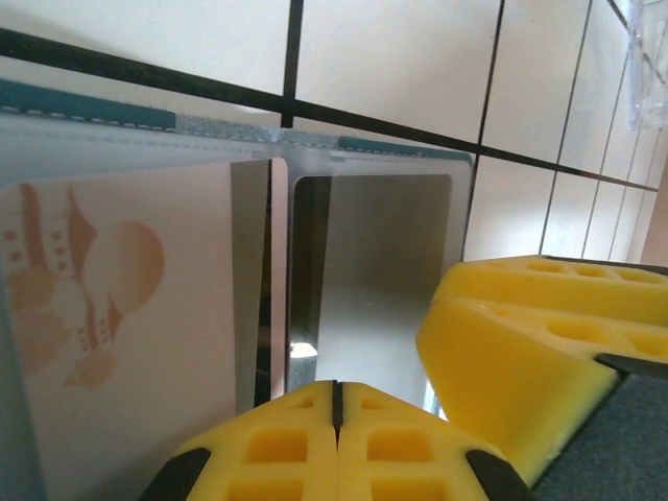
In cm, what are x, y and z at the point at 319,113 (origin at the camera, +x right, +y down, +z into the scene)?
(-0.3, -3.6, 10.7)

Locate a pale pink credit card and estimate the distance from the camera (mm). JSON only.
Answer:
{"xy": [104, 313], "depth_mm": 68}

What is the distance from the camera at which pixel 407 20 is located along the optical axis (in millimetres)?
122

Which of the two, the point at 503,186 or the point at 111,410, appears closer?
the point at 111,410

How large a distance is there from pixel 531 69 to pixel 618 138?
0.19 m

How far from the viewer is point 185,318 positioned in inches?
3.13

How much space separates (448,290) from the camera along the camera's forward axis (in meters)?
0.12

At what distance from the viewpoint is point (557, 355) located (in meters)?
0.07

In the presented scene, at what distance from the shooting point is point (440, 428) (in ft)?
0.23

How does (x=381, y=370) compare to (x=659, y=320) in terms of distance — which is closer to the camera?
(x=659, y=320)

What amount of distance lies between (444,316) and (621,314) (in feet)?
0.15

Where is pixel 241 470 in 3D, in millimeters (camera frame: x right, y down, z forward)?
(-13, 31, 59)

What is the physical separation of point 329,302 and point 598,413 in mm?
66

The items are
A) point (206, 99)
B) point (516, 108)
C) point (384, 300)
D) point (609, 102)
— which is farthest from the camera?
point (609, 102)

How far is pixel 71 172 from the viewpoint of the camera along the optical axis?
62 millimetres

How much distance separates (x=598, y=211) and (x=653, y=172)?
0.698 ft

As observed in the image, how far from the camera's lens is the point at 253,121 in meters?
0.09

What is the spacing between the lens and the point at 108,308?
68mm
